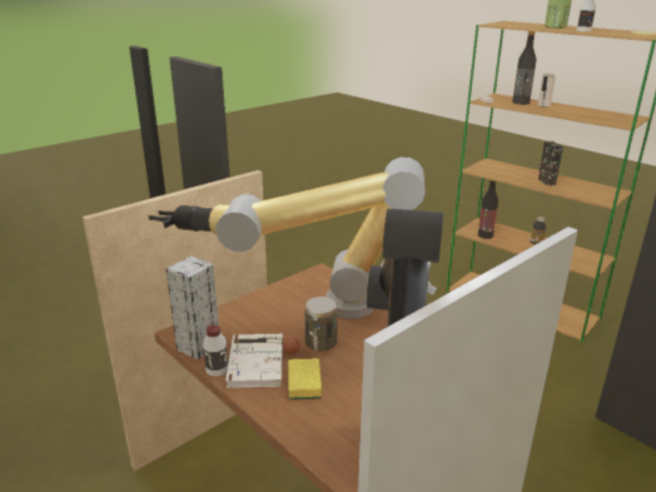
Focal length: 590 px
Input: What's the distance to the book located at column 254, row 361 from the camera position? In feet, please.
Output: 4.3
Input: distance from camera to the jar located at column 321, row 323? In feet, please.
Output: 4.4
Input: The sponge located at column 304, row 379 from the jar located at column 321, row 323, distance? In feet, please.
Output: 0.5
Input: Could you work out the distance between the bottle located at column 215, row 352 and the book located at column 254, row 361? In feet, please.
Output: 0.3
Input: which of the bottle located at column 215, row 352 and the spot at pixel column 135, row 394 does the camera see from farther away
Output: spot at pixel column 135, row 394
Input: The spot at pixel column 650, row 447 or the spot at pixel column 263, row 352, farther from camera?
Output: spot at pixel column 650, row 447
